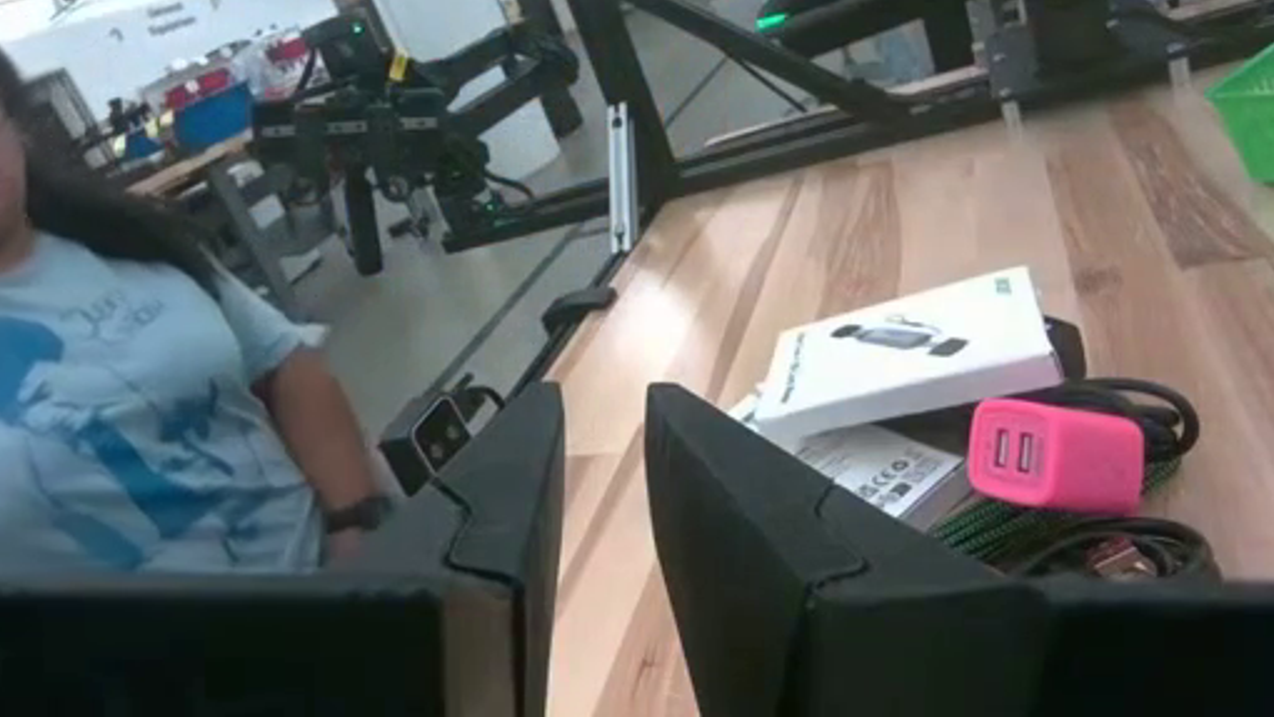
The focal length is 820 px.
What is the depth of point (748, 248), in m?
0.625
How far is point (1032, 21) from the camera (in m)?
0.626
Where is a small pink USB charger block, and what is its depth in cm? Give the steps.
Location: (1055, 455)
Opposite edges: (1048, 507), (1064, 408)
Span in the image = √((1064 - 1048)² + (507 - 408)²) = 100 px
True span ≈ 3.3 cm
Distance = focal length × true span / span in the image = 820 × 3.3 / 100 = 27.1 cm
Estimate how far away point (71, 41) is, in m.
4.062
